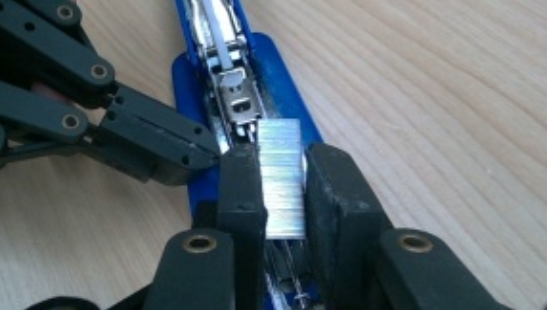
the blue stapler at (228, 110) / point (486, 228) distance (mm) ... 101
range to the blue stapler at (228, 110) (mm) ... 146
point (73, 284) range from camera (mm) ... 150
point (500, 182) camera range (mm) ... 159
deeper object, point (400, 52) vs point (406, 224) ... point (400, 52)
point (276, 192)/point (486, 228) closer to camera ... point (276, 192)
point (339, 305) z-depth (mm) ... 77
